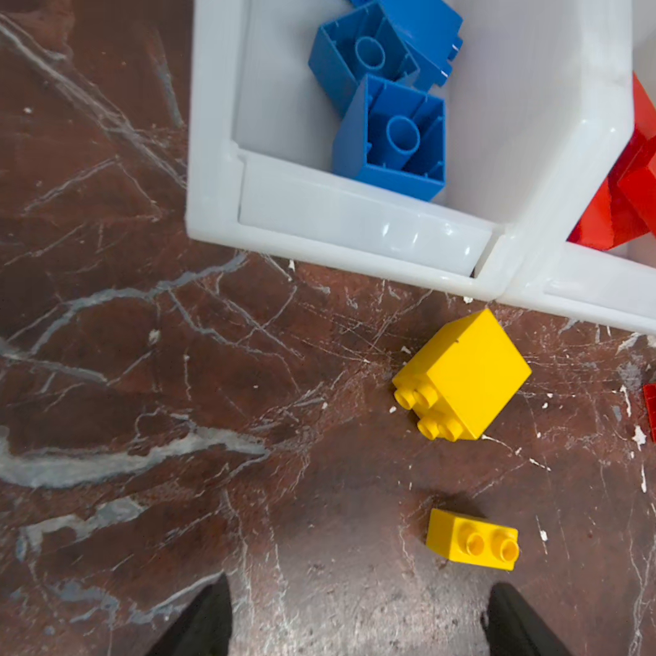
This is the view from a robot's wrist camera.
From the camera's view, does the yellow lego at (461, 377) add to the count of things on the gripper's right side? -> Yes
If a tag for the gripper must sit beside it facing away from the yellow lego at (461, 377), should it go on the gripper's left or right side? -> Left
